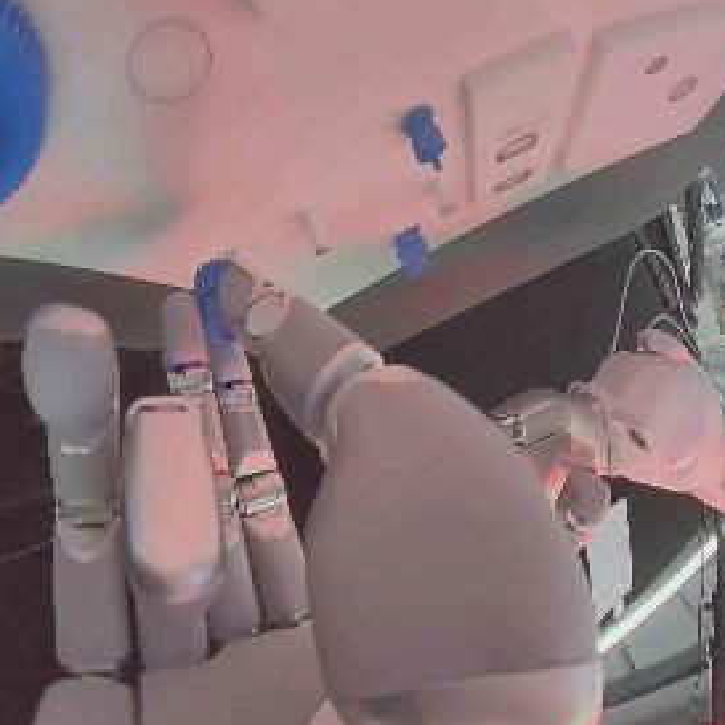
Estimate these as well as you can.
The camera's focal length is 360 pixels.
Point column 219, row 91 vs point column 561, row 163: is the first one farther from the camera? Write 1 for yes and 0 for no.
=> 0
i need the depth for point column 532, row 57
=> 12.2 cm
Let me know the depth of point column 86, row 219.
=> 10.5 cm
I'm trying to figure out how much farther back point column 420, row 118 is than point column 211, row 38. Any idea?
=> 6.3 cm
